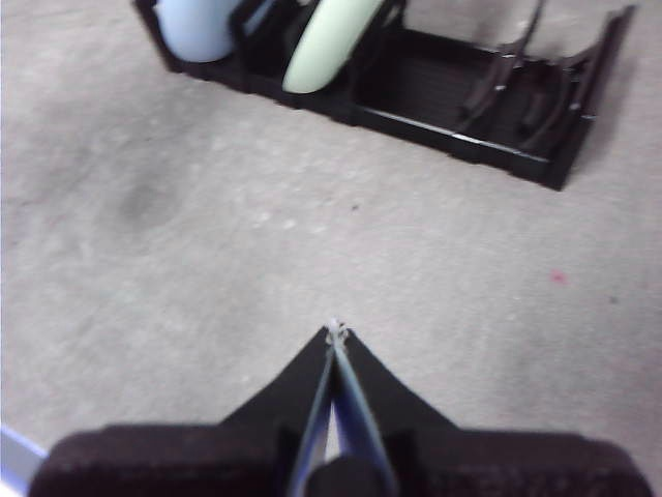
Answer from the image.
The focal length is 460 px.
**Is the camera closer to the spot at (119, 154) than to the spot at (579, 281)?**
no

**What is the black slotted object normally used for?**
Holding dishes upright

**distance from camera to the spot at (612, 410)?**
288 millimeters

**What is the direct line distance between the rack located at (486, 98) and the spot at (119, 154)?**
336 millimeters

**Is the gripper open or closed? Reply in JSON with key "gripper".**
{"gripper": "closed"}

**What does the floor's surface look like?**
It is grey and rough, with dark stains and small pale specks.

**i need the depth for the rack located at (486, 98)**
389 millimeters

